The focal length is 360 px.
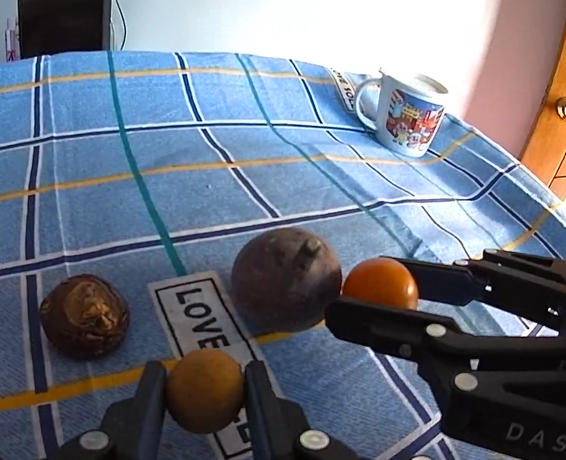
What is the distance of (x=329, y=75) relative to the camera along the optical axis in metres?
0.475

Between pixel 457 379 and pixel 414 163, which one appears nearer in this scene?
pixel 457 379

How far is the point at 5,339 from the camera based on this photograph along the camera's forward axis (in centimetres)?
11.8

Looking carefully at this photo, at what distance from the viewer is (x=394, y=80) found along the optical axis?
0.392m

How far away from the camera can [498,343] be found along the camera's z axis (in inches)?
3.86

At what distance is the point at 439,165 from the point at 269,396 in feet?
1.394

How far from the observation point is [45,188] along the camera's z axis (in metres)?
0.210

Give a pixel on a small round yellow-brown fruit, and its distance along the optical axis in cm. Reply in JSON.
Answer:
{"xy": [204, 389], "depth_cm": 9.8}

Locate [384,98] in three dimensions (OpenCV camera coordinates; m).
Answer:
(0.132, -0.165, 0.422)

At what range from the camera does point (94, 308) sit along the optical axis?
12.2 cm

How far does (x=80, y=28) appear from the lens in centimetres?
124.2

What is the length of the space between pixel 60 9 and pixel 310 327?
182.5cm

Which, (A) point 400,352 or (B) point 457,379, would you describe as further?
(A) point 400,352

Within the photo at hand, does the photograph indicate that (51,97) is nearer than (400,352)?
No

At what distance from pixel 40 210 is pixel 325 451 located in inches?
8.32

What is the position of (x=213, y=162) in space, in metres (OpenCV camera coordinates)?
(-0.054, -0.055, 0.285)

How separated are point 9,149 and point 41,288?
17.3 cm

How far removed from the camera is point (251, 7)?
3.763ft
